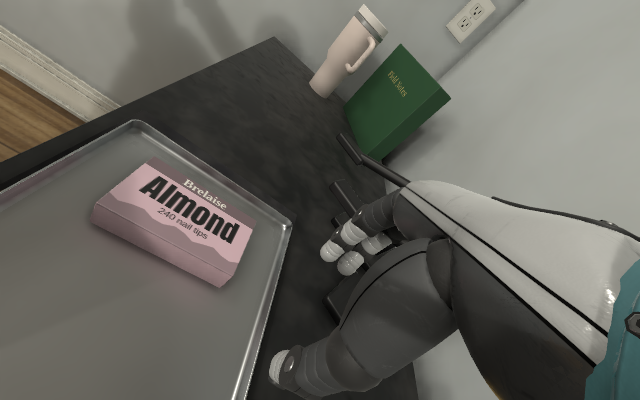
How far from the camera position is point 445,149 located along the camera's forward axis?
634mm

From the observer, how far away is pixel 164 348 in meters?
0.19

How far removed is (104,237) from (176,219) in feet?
0.16

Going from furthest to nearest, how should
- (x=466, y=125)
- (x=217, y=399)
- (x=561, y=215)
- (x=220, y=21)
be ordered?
1. (x=220, y=21)
2. (x=466, y=125)
3. (x=217, y=399)
4. (x=561, y=215)

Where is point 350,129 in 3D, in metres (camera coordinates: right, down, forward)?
(0.088, -0.203, 0.783)

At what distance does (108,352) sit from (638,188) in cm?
51.2

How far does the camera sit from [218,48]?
90.6cm

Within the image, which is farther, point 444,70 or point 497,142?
point 444,70

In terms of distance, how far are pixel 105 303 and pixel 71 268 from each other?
0.105 ft

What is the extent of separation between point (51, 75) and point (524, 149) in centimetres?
148.6

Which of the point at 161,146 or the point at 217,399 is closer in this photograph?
the point at 217,399

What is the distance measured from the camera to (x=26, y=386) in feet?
0.46

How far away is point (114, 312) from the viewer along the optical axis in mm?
181

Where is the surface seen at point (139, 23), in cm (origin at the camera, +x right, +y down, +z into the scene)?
(-58.8, -57.5, 88.7)

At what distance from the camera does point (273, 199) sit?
0.36 meters

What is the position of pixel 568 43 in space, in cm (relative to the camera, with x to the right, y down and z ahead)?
(47.3, -29.8, 51.9)

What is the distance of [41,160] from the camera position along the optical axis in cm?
21.1

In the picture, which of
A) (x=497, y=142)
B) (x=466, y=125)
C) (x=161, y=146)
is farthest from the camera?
(x=466, y=125)

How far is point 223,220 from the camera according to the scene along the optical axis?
251 millimetres

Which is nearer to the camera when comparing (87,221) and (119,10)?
(87,221)

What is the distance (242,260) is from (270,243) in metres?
0.04

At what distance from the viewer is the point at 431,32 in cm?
81.7

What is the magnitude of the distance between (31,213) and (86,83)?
1168 mm
